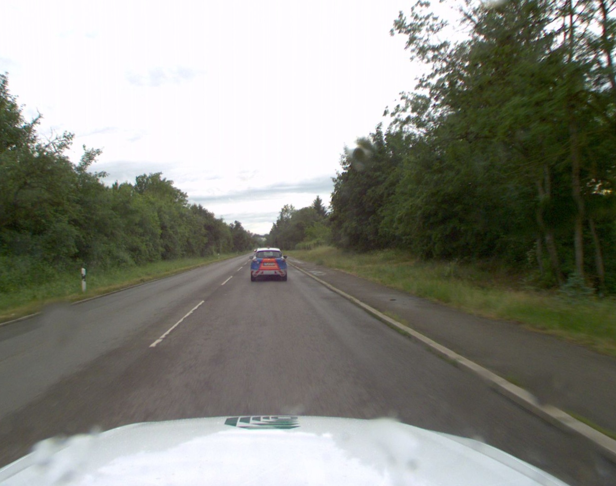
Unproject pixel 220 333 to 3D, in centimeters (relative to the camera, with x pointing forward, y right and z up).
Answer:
(784, -160, -160)

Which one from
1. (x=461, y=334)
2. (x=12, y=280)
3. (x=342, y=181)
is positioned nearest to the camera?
(x=461, y=334)

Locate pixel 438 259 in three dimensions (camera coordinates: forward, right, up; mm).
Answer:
(22793, 6211, -807)

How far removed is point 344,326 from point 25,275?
15732 millimetres

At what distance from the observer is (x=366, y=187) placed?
33.6 m

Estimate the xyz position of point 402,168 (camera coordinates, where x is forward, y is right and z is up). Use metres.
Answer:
(31.78, 6.29, 5.07)

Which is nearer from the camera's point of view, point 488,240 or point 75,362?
point 75,362

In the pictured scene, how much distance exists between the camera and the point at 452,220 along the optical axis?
21619mm

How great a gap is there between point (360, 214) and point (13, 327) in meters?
28.3

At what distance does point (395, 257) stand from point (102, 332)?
71.4 ft

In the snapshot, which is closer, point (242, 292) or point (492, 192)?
point (242, 292)

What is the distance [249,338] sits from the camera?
740 cm

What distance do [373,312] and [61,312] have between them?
8.43 meters

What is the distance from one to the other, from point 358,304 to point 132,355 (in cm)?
677

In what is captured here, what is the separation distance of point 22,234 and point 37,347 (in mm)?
17288

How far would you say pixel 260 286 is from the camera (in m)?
17.4

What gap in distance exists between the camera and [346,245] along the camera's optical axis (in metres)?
44.2

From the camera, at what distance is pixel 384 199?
3263 cm

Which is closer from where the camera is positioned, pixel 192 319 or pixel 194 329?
pixel 194 329

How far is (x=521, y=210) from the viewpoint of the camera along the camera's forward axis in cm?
1800

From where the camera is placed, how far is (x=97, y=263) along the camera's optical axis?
90.3ft

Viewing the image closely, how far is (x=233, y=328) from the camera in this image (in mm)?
8371

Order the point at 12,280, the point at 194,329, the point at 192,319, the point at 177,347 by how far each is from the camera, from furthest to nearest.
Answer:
the point at 12,280, the point at 192,319, the point at 194,329, the point at 177,347
